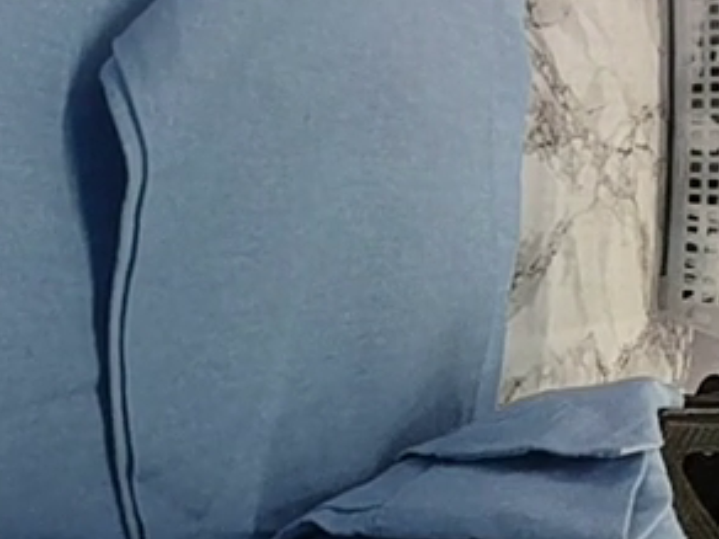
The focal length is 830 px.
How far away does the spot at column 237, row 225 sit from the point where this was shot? Depth: 6.7 inches.
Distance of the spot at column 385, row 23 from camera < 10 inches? yes
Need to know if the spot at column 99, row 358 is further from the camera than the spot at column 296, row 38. no
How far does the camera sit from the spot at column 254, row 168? It's roughly 6.8 inches from the lens.
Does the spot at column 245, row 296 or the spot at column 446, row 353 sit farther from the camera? The spot at column 446, row 353, by depth.
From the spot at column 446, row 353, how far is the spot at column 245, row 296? Somewhere around 3.5 inches.
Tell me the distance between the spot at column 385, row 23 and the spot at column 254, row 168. That's roughly 2.4 inches.
